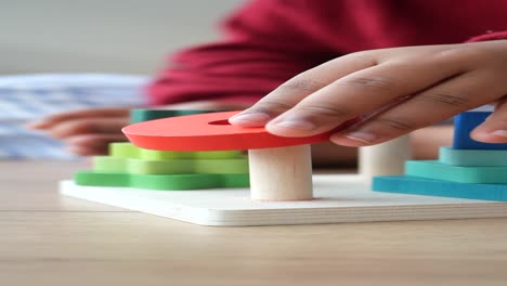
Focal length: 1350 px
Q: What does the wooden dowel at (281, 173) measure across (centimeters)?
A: 1.8cm
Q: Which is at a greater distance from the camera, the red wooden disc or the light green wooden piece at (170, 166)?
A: the light green wooden piece
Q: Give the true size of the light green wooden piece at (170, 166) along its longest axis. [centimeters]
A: 5.2cm
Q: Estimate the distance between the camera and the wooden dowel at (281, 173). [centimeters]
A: 40.8cm
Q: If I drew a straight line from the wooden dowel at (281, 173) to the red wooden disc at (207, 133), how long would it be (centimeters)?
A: 2.9cm
